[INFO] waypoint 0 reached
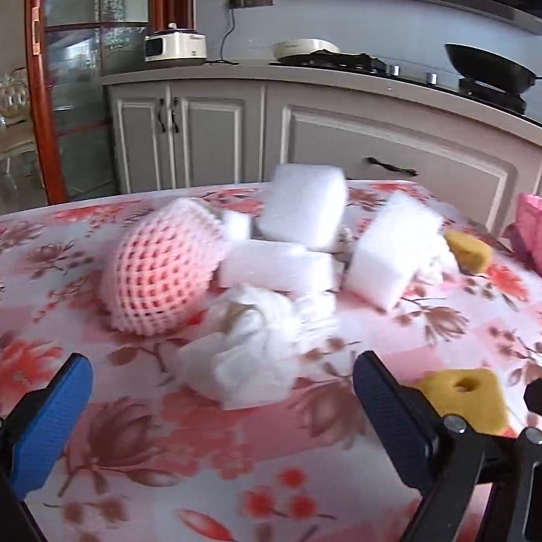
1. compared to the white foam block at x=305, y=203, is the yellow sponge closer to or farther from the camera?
Closer
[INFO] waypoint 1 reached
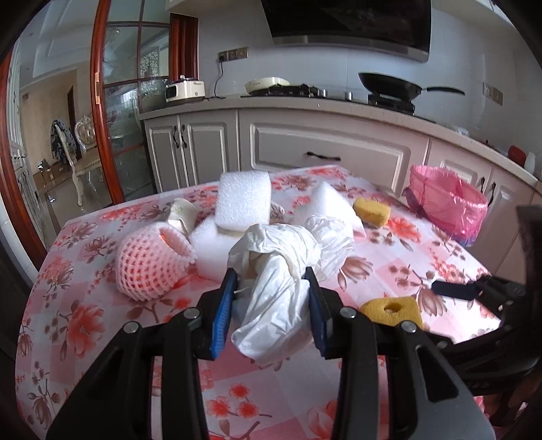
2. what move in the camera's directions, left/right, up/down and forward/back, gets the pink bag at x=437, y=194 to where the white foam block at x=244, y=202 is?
0.379 m left, then 0.035 m down, then 0.088 m back
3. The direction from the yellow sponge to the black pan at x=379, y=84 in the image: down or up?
Up
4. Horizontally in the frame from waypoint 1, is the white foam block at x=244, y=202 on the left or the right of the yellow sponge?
Left
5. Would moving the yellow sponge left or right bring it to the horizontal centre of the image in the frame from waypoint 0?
Left
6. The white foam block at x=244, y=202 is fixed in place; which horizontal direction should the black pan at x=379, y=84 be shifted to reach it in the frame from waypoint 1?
Left
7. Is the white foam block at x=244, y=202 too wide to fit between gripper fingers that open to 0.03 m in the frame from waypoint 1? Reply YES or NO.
YES
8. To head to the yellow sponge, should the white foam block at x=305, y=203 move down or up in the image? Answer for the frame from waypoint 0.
Down
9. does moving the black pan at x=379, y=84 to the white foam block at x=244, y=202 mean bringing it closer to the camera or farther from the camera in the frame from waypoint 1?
Closer
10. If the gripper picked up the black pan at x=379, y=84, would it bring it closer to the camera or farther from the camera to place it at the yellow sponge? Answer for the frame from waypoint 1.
Closer
